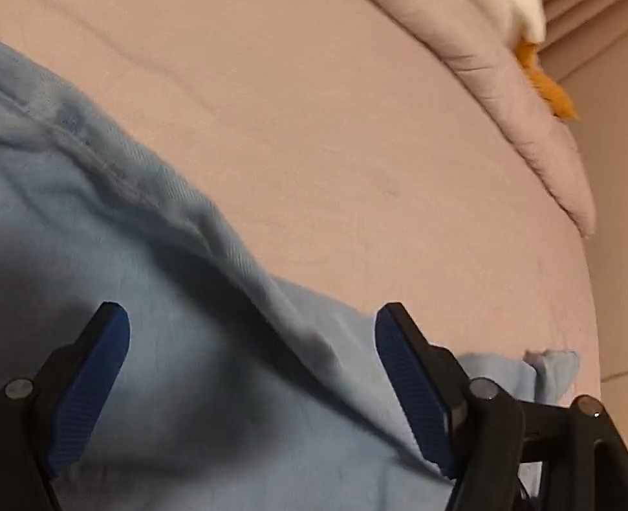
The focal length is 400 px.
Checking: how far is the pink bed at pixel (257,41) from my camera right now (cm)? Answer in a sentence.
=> From where the picture was taken, the pink bed at pixel (257,41) is about 26.2cm away.
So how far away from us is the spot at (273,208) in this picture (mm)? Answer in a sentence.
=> In camera coordinates, the spot at (273,208) has a depth of 225mm.
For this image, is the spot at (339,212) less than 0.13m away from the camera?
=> No.
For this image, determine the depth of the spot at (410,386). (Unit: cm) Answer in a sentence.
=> From where the picture was taken, the spot at (410,386) is about 9.1cm away.
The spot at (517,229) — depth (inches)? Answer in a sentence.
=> From the viewpoint of this photo, the spot at (517,229) is 20.3in away.
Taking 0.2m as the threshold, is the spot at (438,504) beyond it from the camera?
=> Yes.
